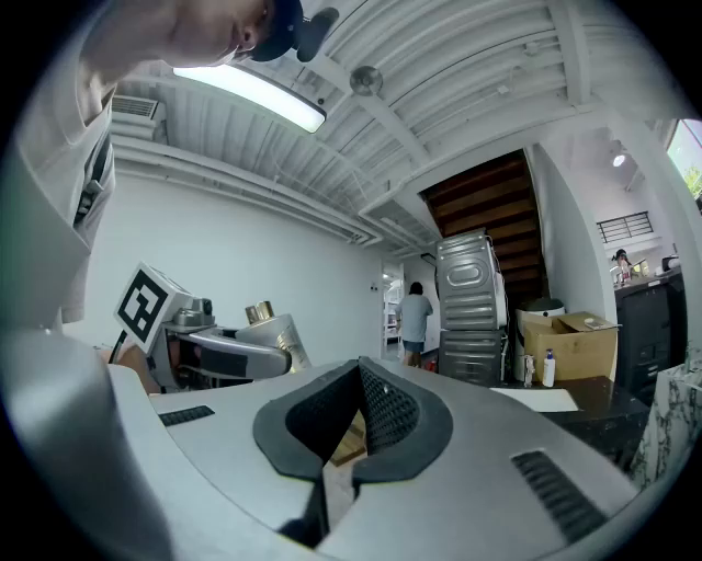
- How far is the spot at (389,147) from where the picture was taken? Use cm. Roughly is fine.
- 140cm
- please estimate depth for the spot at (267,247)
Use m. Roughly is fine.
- 1.80m
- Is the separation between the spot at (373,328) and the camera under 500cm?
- yes
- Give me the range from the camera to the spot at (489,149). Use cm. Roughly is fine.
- 99cm
